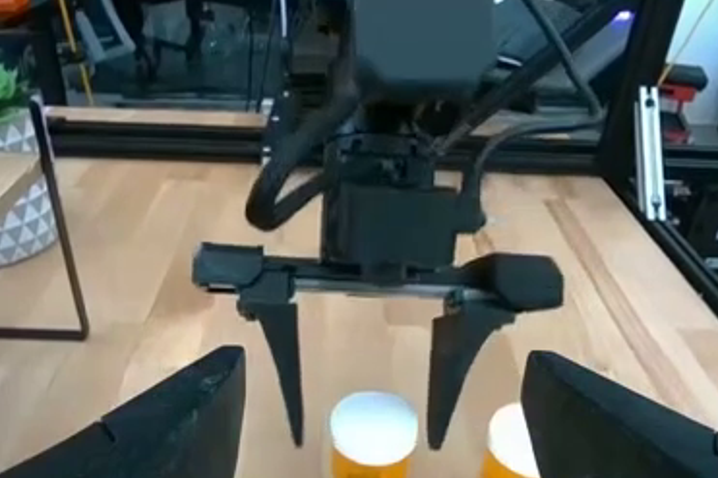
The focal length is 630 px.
the white cap at (374, 422) ahead of fingertips along the tool axis (centimetres) = 18
wrist image vertical delta from the tool axis to the white cap at (374, 422) (centimetres) = down 13
